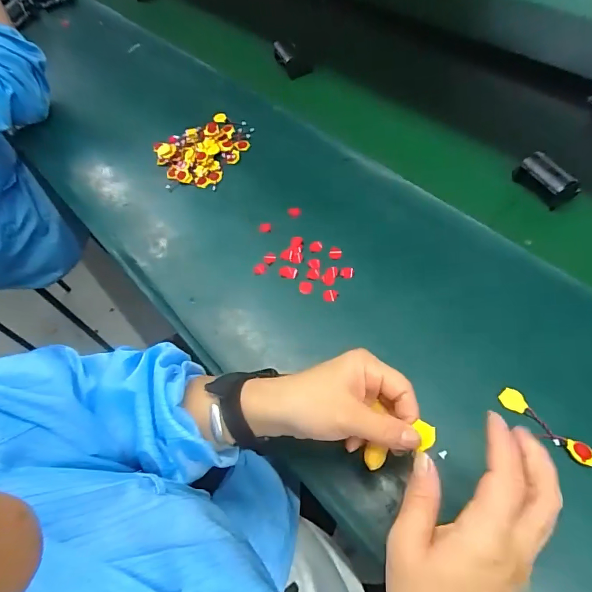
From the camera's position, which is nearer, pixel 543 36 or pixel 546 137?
pixel 546 137

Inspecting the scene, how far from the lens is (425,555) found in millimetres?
245

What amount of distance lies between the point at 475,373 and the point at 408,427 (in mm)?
148

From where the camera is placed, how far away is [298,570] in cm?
39.7

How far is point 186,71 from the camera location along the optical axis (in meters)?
0.846

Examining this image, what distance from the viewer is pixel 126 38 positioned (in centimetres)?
95.5

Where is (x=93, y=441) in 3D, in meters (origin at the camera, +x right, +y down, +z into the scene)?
(-0.150, 0.108, 0.305)

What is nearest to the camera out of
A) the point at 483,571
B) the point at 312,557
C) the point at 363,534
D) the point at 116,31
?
the point at 483,571

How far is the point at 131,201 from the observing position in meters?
0.658

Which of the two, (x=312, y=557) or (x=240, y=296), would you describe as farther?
(x=240, y=296)

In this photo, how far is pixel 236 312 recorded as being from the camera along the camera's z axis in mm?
516

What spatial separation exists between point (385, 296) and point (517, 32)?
0.701 m

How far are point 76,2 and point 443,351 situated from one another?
1269 millimetres

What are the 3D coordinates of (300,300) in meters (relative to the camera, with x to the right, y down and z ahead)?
(0.005, 0.005, 0.506)

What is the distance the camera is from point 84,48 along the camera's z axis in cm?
108.7

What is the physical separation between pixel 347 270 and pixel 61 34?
1147 millimetres

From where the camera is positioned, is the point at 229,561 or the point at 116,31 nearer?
the point at 229,561

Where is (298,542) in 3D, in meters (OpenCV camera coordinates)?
(0.002, 0.257, 0.429)

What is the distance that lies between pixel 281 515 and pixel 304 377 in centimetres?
21.4

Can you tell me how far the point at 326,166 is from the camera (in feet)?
1.937

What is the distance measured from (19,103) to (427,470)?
0.909m

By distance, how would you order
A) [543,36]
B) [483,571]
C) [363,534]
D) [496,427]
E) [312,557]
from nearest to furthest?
1. [483,571]
2. [496,427]
3. [363,534]
4. [312,557]
5. [543,36]

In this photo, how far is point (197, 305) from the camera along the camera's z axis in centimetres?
52.4
